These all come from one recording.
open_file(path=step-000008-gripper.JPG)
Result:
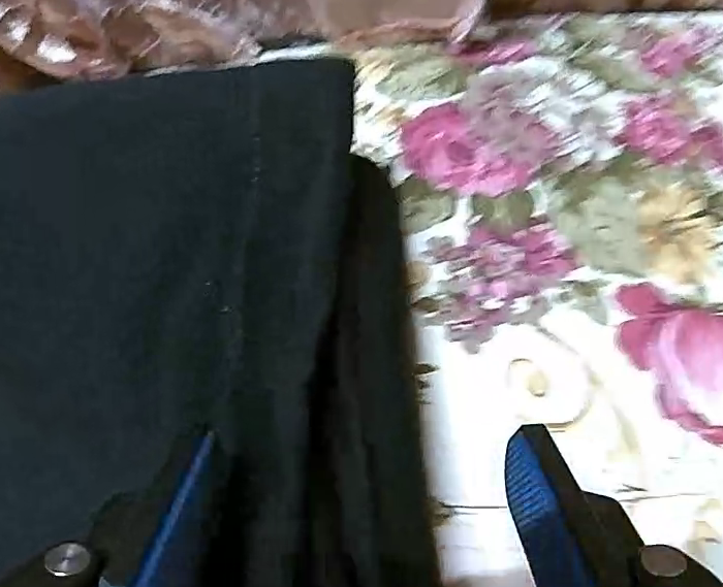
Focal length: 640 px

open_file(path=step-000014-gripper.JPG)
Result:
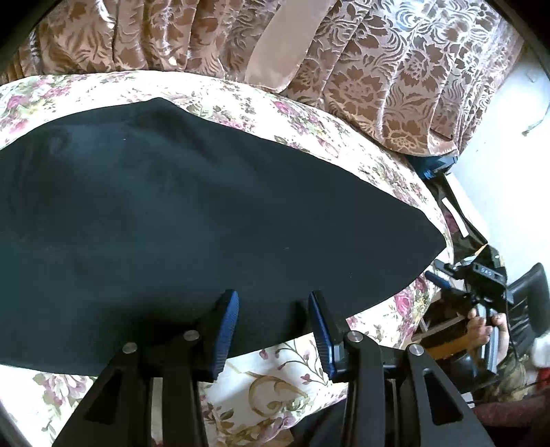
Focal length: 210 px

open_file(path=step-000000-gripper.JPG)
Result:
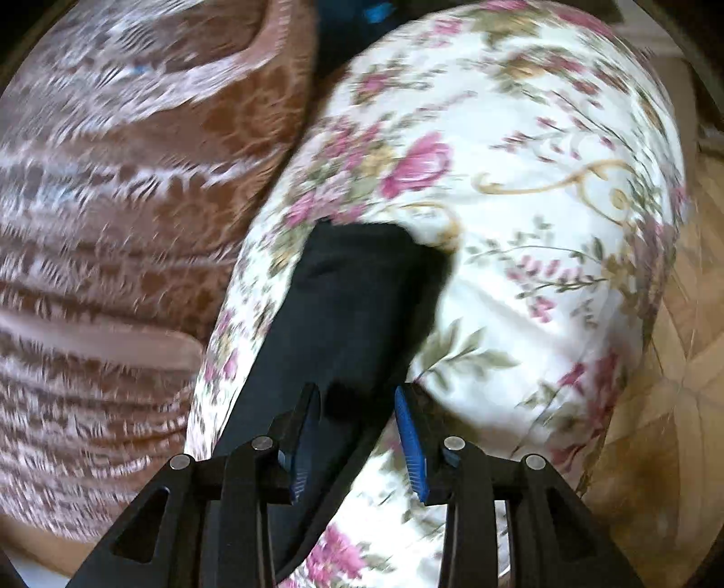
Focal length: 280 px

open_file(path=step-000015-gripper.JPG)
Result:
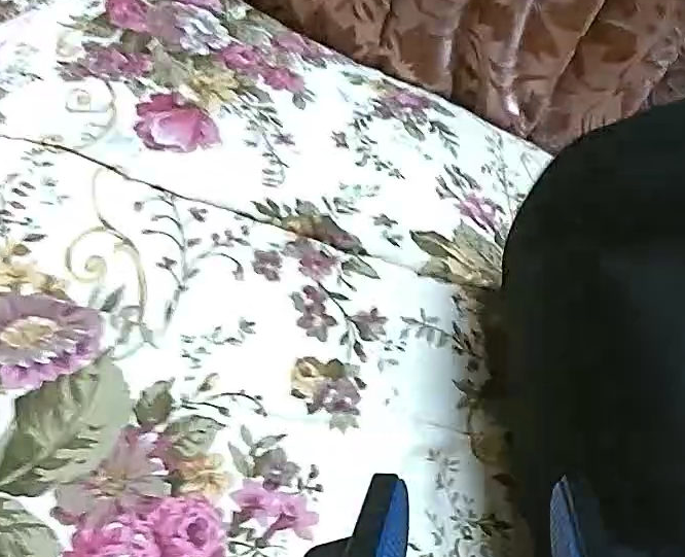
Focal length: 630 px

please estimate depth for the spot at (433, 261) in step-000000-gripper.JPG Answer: The spot at (433, 261) in step-000000-gripper.JPG is at a depth of 13.4 centimetres.
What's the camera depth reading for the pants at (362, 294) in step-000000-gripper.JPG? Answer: Looking through the camera, the pants at (362, 294) in step-000000-gripper.JPG is about 14.5 centimetres away.
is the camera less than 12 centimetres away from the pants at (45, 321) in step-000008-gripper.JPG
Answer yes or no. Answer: no
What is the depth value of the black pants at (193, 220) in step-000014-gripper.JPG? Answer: The black pants at (193, 220) in step-000014-gripper.JPG appears at a camera distance of 14.2 centimetres.
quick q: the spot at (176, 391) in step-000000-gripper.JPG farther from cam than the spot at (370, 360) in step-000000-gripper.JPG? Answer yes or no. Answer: yes
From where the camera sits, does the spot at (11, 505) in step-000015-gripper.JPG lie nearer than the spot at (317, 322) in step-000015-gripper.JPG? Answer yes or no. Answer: yes
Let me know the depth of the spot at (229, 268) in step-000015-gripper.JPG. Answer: The spot at (229, 268) in step-000015-gripper.JPG has a depth from the camera of 30.1 centimetres.
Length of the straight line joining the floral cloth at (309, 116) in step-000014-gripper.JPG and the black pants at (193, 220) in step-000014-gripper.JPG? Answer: Going straight from the floral cloth at (309, 116) in step-000014-gripper.JPG to the black pants at (193, 220) in step-000014-gripper.JPG covers 45.5 centimetres.
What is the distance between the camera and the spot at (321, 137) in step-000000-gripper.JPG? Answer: The spot at (321, 137) in step-000000-gripper.JPG sits 34.7 centimetres from the camera.
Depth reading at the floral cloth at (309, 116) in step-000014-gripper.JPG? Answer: Measured from the camera, the floral cloth at (309, 116) in step-000014-gripper.JPG is 45.8 centimetres away.
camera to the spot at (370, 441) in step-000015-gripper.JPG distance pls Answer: The depth of the spot at (370, 441) in step-000015-gripper.JPG is 25.7 centimetres.
